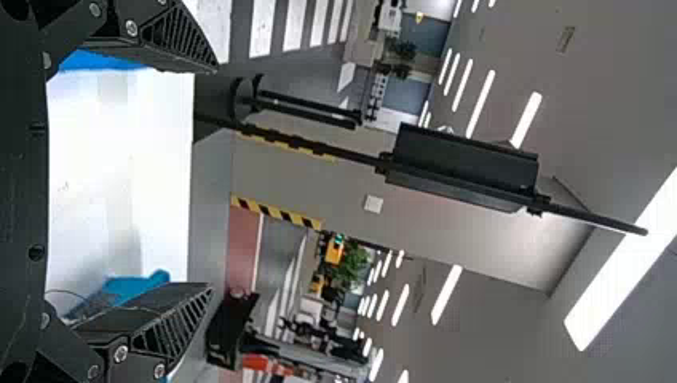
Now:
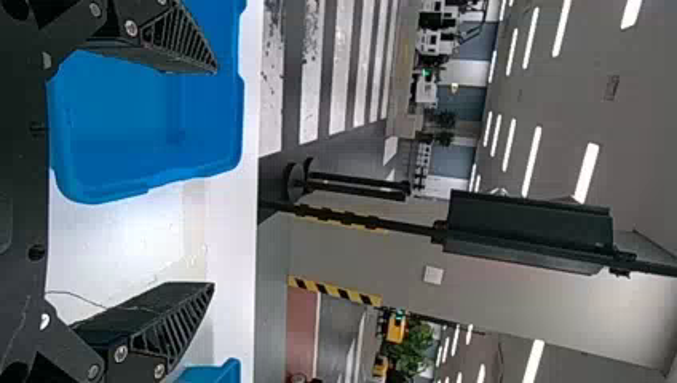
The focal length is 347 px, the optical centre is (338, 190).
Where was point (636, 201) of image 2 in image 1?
[561, 151]
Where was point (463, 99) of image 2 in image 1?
[426, 32]
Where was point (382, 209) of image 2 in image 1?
[331, 136]
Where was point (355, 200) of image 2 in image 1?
[304, 124]
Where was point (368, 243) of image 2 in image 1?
[314, 169]
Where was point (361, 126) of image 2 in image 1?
[318, 47]
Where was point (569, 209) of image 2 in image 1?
[504, 152]
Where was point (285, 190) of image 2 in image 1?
[230, 106]
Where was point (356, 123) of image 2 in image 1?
[313, 42]
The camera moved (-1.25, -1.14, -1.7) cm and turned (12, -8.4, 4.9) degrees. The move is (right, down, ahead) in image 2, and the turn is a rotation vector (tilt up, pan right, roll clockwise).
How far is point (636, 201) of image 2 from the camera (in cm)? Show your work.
Same point in image 1: (561, 151)
Lens distortion: small
With the camera's turn undone = (561, 151) rotated by (-12, 8.4, -4.9) degrees = (637, 200)
Parallax in x = 637 − 636 = 1 px, too small to triangulate
Depth by eye ≈ 285.2 cm
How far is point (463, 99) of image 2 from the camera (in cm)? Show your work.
Same point in image 1: (426, 32)
Lens distortion: small
With the camera's turn undone = (426, 32) rotated by (-12, 8.4, -4.9) degrees = (463, 100)
Parallax in y = 100 − 99 = 1 px, too small to triangulate
Depth by eye ≈ 1134.0 cm
